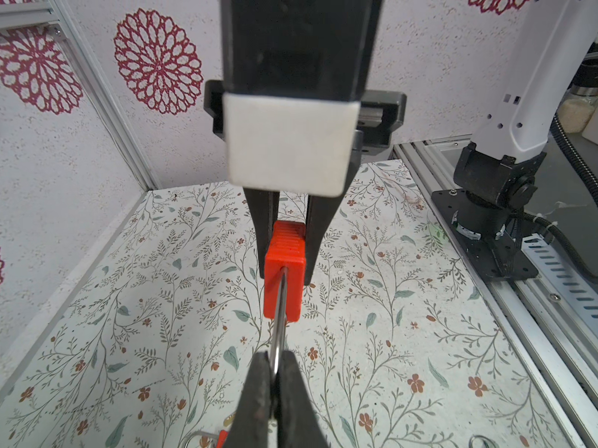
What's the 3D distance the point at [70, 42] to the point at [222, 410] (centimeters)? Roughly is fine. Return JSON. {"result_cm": 75}
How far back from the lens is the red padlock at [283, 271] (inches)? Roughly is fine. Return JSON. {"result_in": 5}
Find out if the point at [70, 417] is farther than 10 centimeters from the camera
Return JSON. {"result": true}
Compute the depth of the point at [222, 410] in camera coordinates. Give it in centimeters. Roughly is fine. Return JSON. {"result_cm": 31}
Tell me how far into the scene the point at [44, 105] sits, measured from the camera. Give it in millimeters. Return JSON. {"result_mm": 465}
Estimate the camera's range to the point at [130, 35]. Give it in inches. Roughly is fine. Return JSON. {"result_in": 20}
